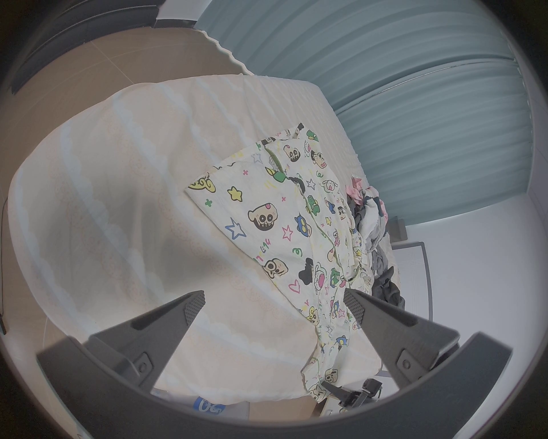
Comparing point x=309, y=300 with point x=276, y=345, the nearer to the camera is point x=276, y=345.
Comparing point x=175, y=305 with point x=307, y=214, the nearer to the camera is point x=175, y=305.
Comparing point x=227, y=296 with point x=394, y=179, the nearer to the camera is point x=227, y=296.
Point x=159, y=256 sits 0.111 m from the camera.
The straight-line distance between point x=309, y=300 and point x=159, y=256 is 0.238 m.
